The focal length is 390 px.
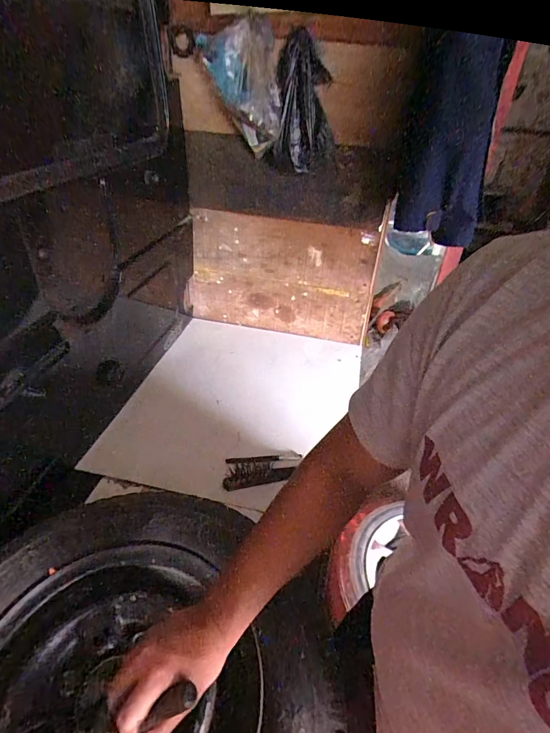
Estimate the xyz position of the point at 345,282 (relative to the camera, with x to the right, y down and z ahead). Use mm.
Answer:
(196, -232, 1082)

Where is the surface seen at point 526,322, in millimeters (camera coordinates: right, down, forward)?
(149, -26, 232)

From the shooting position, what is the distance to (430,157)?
807 millimetres

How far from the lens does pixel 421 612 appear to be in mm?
294

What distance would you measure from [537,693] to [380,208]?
3.060 feet

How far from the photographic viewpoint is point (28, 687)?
43.8cm

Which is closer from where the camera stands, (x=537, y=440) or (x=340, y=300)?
(x=537, y=440)

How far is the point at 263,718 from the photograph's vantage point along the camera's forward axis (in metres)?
0.421

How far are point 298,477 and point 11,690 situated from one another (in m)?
0.392

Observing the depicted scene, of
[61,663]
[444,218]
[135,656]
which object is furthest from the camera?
[444,218]

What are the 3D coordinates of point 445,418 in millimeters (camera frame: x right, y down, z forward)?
(113, 34, 261)

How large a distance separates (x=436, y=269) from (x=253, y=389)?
5.246 ft

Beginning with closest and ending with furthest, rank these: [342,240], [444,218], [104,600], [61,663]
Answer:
[61,663] < [104,600] < [444,218] < [342,240]

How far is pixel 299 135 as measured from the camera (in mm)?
899

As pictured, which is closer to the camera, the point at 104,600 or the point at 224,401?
the point at 104,600

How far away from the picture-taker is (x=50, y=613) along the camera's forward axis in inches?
19.31

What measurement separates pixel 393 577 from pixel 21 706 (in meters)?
0.427

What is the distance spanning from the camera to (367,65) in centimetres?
76.0

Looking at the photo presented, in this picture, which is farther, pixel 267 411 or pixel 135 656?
pixel 267 411

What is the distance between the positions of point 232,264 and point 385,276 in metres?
1.298

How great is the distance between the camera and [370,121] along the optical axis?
0.879 metres

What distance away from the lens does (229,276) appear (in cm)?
116.6

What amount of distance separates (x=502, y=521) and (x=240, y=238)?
39.68 inches
